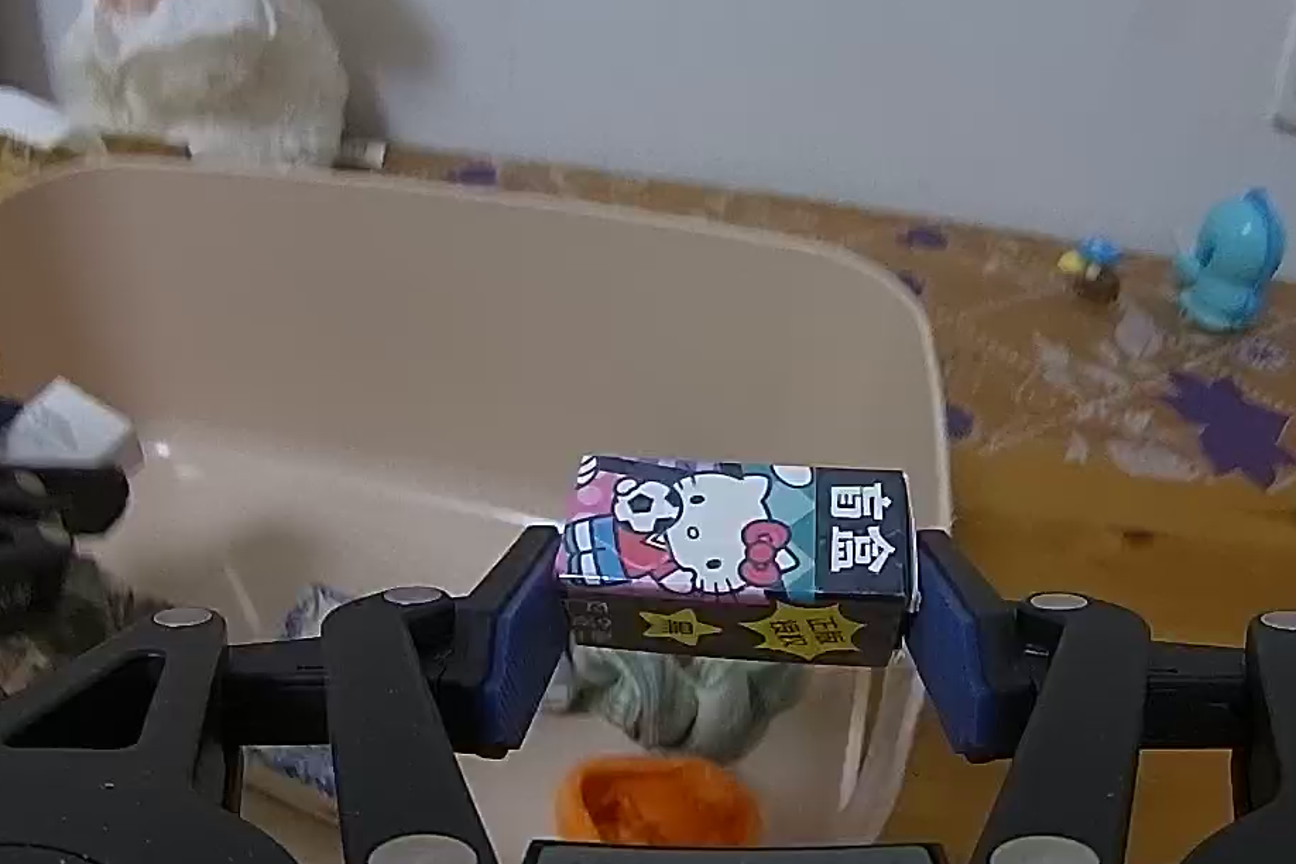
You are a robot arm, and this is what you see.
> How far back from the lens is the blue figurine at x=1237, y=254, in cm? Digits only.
46.5
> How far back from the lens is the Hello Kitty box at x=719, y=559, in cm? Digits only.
12.9
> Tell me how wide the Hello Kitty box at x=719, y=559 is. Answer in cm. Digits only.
2.5
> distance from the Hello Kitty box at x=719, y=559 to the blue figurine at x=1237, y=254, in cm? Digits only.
41.6
